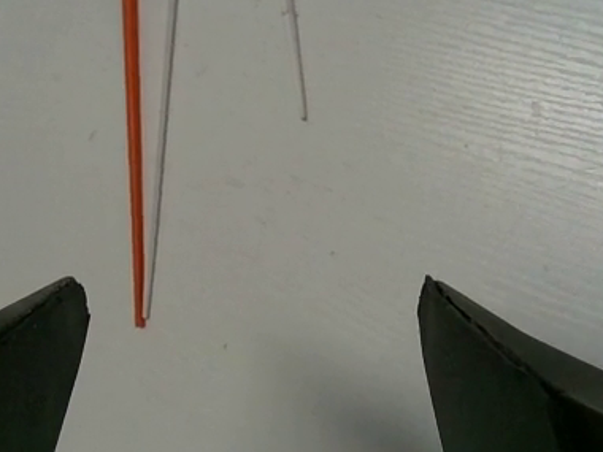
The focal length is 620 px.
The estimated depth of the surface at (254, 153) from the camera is 29.4 cm.
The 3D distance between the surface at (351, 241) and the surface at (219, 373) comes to 9.3 cm.
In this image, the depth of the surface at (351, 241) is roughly 26.8 cm.
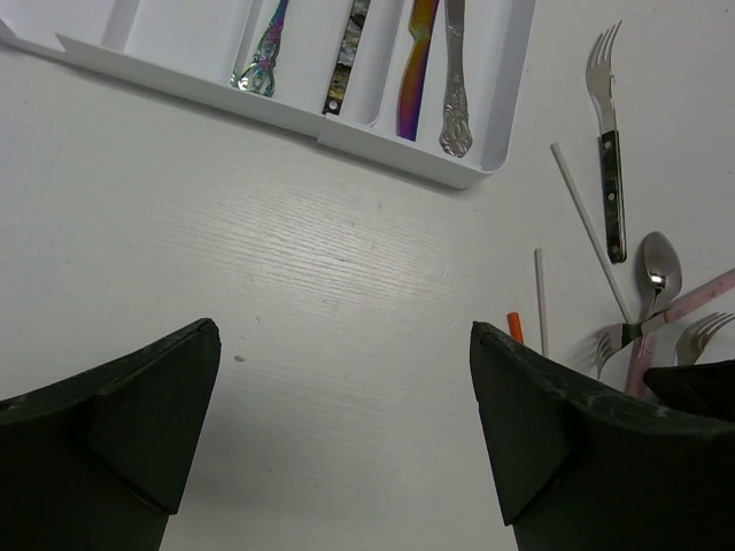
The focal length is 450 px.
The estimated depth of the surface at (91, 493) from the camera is 8.1 cm.
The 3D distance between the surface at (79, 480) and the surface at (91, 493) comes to 0.5 cm.
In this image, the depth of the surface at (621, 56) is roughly 41.3 cm.
